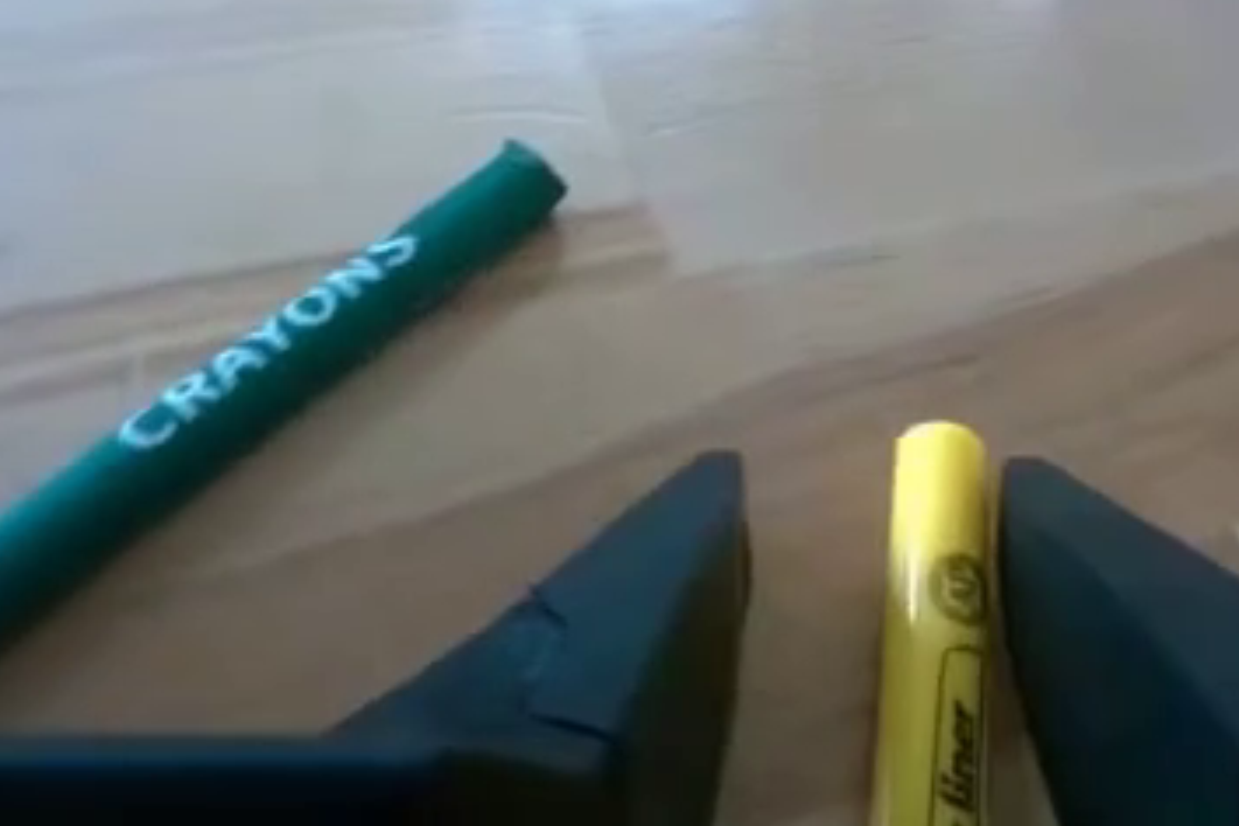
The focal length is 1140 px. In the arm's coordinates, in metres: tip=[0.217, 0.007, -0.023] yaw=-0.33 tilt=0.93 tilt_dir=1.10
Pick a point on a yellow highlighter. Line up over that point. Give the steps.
Yellow highlighter: pixel (925, 680)
Where the gripper would land: (879, 518)
Error right in the picture: about 0.003 m
Error up in the picture: about -0.016 m
Picture right, in the arm's axes = (cos(yaw), sin(yaw)) = (cos(-0.33), sin(-0.33)) = (0.946, -0.324)
Picture up, in the arm's axes = (-sin(yaw), cos(yaw)) = (0.324, 0.946)
Move = error right * picture right + error up * picture up = 0.003 * (0.946, -0.324) + (-0.016) * (0.324, 0.946) = (-0.002, -0.016) m
New position = tip + move = (0.217, 0.007) + (-0.002, -0.016) = (0.215, -0.009) m
Length of the move = sqrt((-0.002)^2 + (-0.016)^2) = 0.016 m
Lined up to begin with (within 0.02 m)? 0.016 < 0.02, so yes
